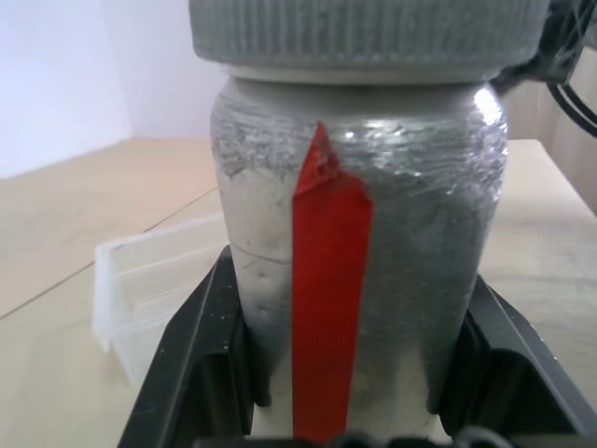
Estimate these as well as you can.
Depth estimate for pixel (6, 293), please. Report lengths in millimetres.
~273 mm
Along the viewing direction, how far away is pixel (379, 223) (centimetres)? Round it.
~6 cm
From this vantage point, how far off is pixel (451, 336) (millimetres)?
~63 mm
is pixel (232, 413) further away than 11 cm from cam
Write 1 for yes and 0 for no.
0
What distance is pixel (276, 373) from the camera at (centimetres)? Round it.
~7 cm
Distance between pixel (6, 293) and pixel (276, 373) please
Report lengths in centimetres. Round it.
~30 cm
